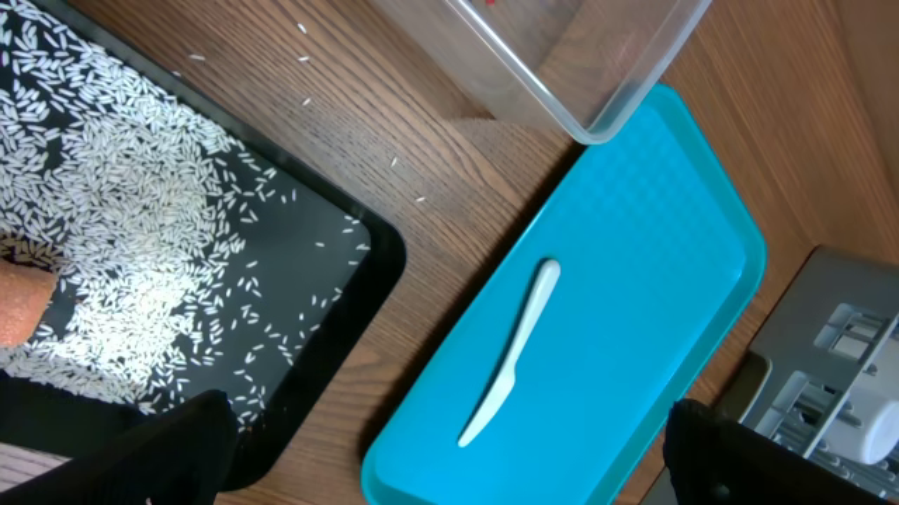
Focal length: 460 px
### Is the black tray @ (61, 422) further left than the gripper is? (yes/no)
Yes.

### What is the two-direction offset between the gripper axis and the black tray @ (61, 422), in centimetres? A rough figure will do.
Left by 20 centimetres, down by 11 centimetres.

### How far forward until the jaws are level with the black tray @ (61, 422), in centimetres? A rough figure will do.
Approximately 10 centimetres.

